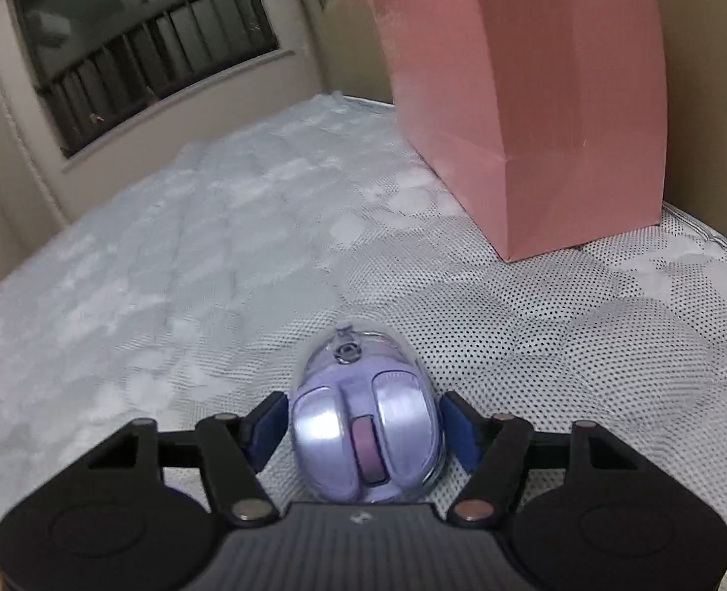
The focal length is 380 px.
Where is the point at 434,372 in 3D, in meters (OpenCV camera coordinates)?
(0.033, 0.036, 0.173)

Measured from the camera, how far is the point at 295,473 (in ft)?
0.475

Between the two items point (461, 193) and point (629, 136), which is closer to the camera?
point (629, 136)

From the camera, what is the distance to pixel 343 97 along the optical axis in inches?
34.82

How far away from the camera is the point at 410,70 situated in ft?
0.886

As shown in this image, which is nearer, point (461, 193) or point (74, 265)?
point (461, 193)

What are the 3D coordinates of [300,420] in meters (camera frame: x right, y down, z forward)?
(-0.020, 0.040, 0.115)

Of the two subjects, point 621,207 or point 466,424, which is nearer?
point 466,424

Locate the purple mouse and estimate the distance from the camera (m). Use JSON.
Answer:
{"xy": [367, 426], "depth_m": 0.111}

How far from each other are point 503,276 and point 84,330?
0.405 metres

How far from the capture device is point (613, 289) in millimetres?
175

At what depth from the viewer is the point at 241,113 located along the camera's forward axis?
1.783 meters

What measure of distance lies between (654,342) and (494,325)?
0.086 m

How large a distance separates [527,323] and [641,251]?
10.1cm

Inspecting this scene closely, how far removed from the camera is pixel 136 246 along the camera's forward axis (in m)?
0.478

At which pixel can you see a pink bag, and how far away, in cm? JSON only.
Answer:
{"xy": [529, 106], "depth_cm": 15.6}

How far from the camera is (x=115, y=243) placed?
0.544 metres

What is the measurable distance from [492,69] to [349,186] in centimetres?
24.4

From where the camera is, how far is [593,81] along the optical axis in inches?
5.82
